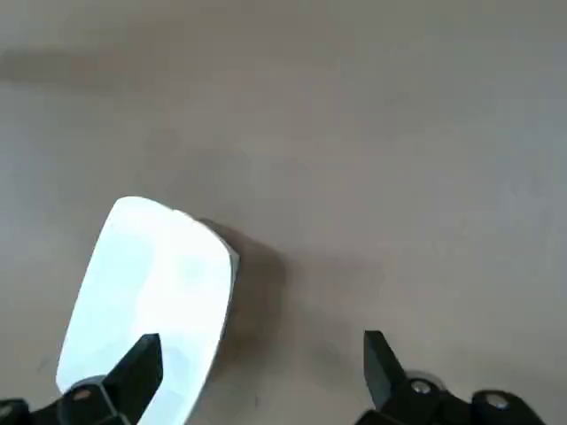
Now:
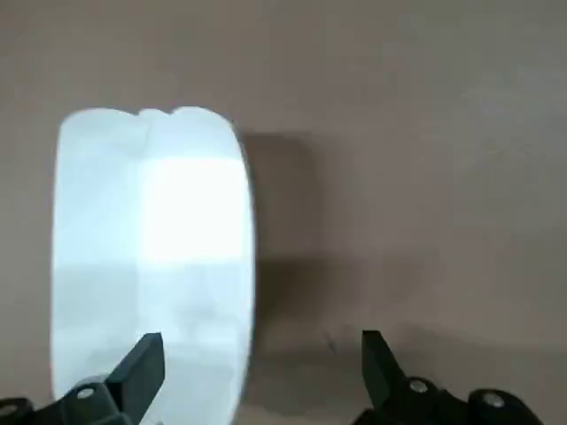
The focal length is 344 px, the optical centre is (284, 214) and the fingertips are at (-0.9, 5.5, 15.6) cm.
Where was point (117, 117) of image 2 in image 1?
[159, 208]
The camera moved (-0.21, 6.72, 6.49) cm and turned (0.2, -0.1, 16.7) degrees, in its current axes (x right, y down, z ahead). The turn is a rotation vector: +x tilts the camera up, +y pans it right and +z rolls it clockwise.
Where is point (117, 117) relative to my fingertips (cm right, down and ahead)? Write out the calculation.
In image 1: (159, 208)
Lens distortion: small
Corrected for the turn = (159, 208) rotated by (-0.2, 0.1, -16.7) degrees = (163, 245)
Parallax in y = 245 - 117 = 128 px
Pixels from centre = 245 - 214 = 31 px
Depth = (focal length · move down - pixels from centre · move ahead) / parallax = (344 · 6.72 - 31 · 6.49) / 128 = (2311.68 - 201.19) / 128 = 2110.49 / 128 = 16.5 cm
Right of the camera = (x - centre x) · depth / focal length = (117 - 284) · 16.5 / 344 = -8.0 cm
Down from the camera = (y - centre y) · depth / focal length = (117 - 214) · 16.5 / 344 = -4.7 cm
Offset = (right, down, depth) - fingertips = (-8.0, -4.7, 16.5) - (-0.9, 5.5, 15.6) = (-7.1, -10.2, 0.9) cm
Between the fingers? no
